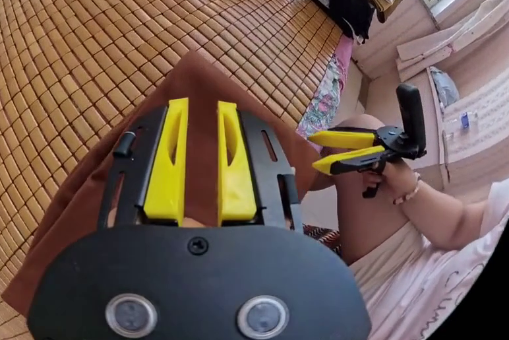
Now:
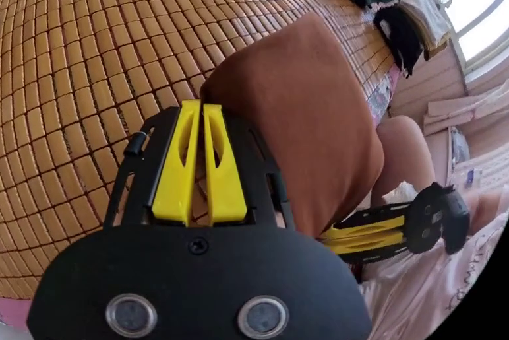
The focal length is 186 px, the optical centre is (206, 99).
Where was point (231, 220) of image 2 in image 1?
on the gripper
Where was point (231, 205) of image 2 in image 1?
moved
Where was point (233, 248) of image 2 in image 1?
on the gripper
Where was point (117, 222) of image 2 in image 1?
on the gripper
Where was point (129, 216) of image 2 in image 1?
on the gripper
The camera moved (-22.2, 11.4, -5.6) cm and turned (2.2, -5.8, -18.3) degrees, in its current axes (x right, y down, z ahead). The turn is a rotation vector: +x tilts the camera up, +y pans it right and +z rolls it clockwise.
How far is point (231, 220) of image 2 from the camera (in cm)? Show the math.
Same point in image 1: it moves with the camera, so can't triangulate
Depth ≈ 6.0 cm
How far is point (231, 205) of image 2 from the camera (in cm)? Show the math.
Same point in image 1: it moved, so can't triangulate
Depth ≈ 6.3 cm
